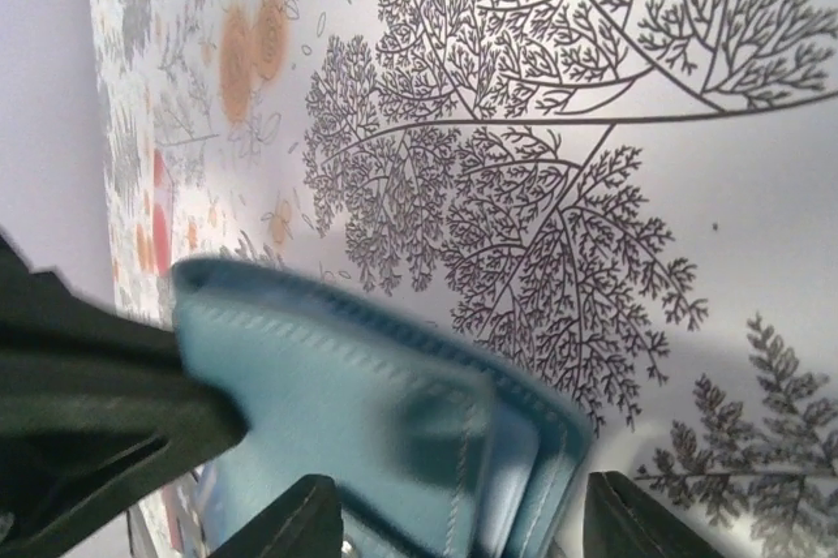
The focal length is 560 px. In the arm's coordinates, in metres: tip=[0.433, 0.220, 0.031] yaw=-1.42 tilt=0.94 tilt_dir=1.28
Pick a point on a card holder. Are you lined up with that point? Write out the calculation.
Card holder: pixel (381, 404)
Spot straight below the gripper: (474, 499)
Offset right in the image ≈ -0.012 m
Offset up in the image ≈ 0.016 m
Image right, in the arm's axes = (cos(yaw), sin(yaw)) = (cos(-1.42), sin(-1.42)) = (0.150, -0.989)
Image up, in the arm's axes = (-sin(yaw), cos(yaw)) = (0.989, 0.150)
Move = offset right · image right + offset up · image up = -0.012 · (0.150, -0.989) + 0.016 · (0.989, 0.150) = (0.014, 0.014) m
New position = tip + move = (0.433, 0.220) + (0.014, 0.014) = (0.447, 0.234) m
Length of the move = √(0.014² + 0.014²) = 0.01980 m
Lined up (within 0.02 m)? 0.01980 < 0.02, so yes
